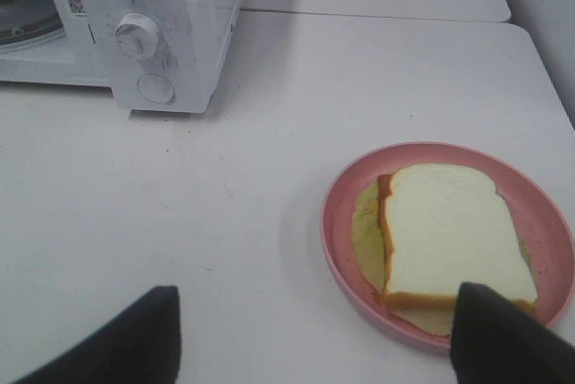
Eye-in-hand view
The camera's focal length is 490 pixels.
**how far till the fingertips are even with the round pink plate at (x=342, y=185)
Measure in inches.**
~12.4 in.

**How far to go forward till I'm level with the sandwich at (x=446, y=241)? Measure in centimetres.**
~23.6 cm.

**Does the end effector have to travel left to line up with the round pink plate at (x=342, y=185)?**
No.

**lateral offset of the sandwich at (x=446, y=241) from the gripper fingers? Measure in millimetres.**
104 mm right.

